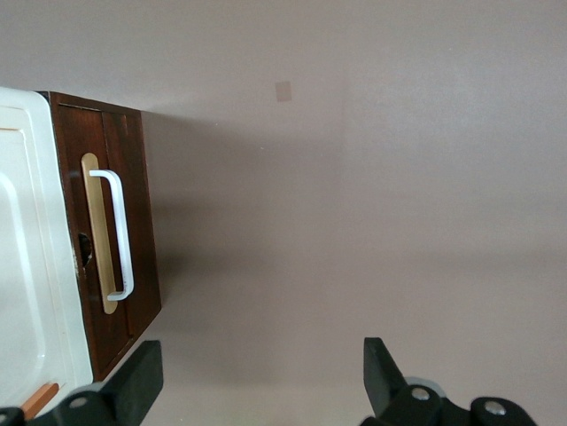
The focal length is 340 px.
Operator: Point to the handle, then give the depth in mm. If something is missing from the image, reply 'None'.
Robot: [121, 233], 447 mm
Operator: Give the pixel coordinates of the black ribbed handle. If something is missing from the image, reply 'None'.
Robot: None
